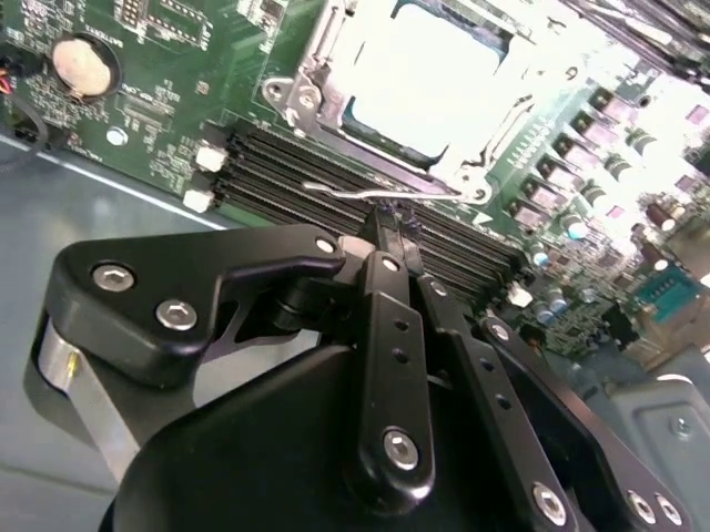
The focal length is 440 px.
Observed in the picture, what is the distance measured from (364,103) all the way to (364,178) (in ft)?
0.112

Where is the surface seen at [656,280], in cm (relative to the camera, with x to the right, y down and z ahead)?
(14.6, 0.8, 21.0)

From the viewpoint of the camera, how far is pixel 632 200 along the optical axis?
18.8cm

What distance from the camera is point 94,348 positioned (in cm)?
6.9

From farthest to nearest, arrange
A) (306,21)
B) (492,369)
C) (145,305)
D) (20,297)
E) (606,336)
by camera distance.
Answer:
(606,336)
(306,21)
(20,297)
(492,369)
(145,305)

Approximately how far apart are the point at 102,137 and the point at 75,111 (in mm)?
13

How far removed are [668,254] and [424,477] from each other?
0.647 ft

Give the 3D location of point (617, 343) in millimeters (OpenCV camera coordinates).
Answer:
(129, 39, 214)

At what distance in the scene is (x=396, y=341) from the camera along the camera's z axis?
8.5 centimetres

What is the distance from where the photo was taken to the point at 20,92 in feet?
0.558

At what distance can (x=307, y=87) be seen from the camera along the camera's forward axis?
0.160 metres

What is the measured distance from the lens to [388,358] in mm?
80

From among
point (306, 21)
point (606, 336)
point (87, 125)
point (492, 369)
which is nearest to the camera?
point (492, 369)

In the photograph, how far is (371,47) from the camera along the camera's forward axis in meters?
0.149

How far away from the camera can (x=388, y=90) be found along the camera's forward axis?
0.516 feet

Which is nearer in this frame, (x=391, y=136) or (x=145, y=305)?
(x=145, y=305)

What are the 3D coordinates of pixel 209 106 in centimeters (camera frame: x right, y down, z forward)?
(-5.6, -6.1, 17.1)

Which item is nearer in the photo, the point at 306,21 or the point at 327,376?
the point at 327,376

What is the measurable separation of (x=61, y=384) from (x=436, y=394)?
0.224 feet

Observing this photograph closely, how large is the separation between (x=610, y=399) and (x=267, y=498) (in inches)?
7.46

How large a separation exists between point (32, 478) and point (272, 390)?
7.5 centimetres

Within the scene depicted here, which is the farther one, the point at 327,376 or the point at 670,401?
the point at 670,401

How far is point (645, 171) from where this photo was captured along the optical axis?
180mm
